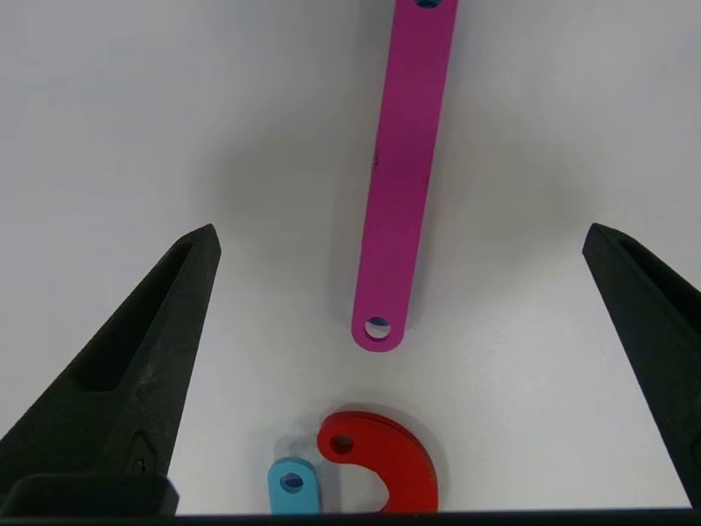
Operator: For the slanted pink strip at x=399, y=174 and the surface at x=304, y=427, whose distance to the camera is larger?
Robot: The surface at x=304, y=427
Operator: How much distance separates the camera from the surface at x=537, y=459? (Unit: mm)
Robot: 187 millimetres
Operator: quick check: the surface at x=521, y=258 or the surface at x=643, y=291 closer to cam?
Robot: The surface at x=643, y=291
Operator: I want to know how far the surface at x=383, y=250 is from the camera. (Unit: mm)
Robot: 163 millimetres
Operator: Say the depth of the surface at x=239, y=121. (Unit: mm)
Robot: 176 millimetres
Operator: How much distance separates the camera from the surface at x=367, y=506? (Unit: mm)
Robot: 200 millimetres
